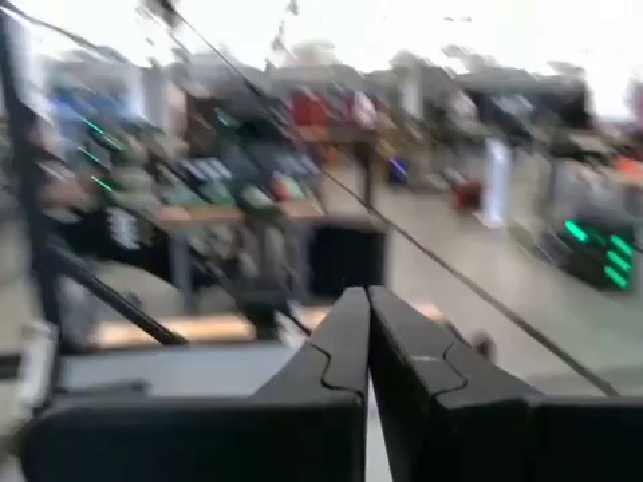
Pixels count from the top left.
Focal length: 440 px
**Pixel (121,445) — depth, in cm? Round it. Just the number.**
4

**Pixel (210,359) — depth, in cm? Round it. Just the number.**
77

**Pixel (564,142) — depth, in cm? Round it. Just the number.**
379

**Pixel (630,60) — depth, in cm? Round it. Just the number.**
373

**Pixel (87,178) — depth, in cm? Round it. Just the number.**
226

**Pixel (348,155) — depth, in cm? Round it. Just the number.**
436

